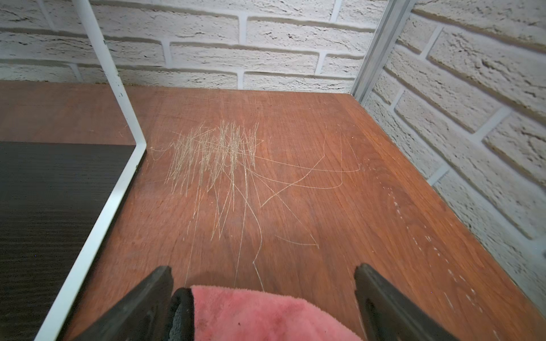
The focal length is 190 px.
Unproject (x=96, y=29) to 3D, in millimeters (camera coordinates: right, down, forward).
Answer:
(-145, -111, 164)

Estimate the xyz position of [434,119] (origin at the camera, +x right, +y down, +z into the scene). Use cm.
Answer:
(27.2, -7.4, 30.8)

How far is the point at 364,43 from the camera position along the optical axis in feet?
1.303

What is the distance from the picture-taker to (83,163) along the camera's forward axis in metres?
0.225

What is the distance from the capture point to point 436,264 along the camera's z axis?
195mm

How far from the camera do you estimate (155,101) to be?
344 mm

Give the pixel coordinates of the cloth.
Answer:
[254,316]

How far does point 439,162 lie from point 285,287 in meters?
0.309

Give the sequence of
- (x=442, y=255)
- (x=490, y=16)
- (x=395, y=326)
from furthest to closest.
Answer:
1. (x=490, y=16)
2. (x=442, y=255)
3. (x=395, y=326)

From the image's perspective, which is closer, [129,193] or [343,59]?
[129,193]

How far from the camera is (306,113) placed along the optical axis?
360 millimetres

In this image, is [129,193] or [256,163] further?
[256,163]

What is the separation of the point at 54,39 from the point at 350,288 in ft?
1.782

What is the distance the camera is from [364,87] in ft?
1.442

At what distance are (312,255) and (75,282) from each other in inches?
7.74

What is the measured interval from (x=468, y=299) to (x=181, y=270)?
26.3 centimetres

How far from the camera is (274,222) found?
0.207 m

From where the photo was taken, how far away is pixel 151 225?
0.190 m
